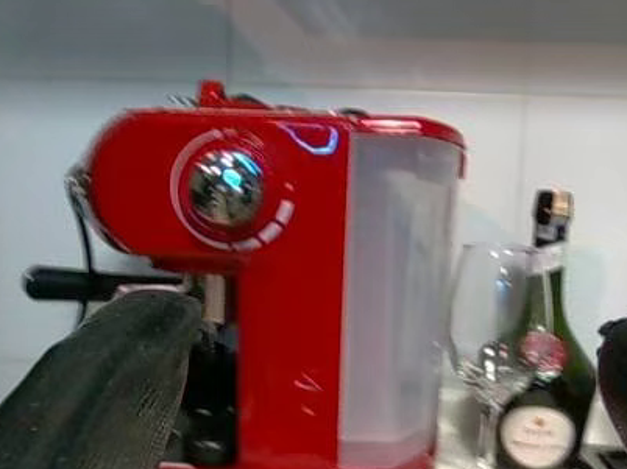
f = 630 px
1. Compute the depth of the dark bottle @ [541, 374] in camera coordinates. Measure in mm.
Its depth is about 478 millimeters.
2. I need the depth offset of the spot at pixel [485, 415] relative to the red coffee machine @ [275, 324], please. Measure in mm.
By about 76 millimeters.
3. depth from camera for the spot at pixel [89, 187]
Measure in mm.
The spot at pixel [89, 187] sits about 398 millimeters away.
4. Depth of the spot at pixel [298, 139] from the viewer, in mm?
Estimated at 381 millimeters.
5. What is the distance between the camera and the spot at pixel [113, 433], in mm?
Estimated at 67 millimeters.
